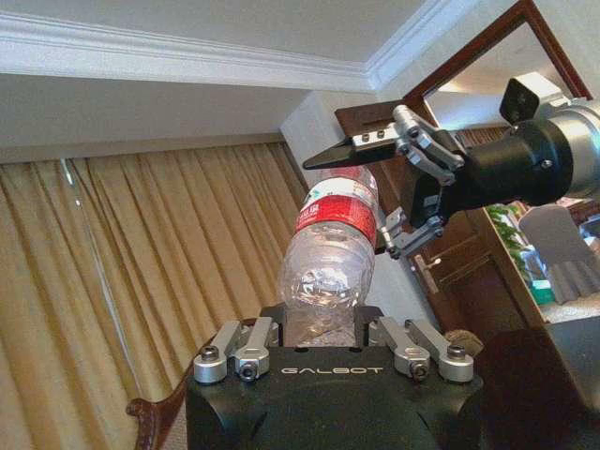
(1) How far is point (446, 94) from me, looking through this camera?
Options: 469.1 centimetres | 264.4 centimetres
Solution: 264.4 centimetres
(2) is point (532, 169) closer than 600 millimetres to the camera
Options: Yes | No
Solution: Yes
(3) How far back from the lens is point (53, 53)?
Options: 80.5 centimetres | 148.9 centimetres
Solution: 148.9 centimetres
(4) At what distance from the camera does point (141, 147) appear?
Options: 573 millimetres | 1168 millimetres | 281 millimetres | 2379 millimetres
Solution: 2379 millimetres
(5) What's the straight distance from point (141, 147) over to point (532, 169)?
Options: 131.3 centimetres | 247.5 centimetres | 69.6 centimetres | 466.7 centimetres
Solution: 247.5 centimetres
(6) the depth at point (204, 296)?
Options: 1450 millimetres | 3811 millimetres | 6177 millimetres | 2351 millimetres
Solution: 2351 millimetres
